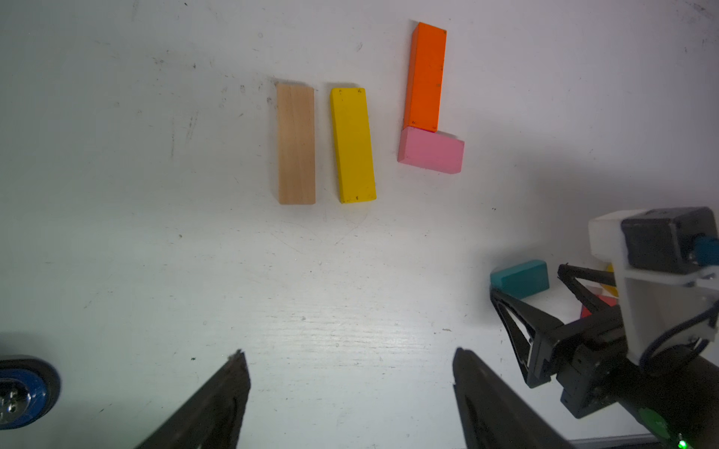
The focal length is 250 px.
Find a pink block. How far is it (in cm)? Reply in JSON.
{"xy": [431, 150], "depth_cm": 22.6}
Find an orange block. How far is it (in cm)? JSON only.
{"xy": [425, 75], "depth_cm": 22.5}
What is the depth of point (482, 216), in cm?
25.7
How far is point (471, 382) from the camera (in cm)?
8.4
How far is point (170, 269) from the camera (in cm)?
19.2
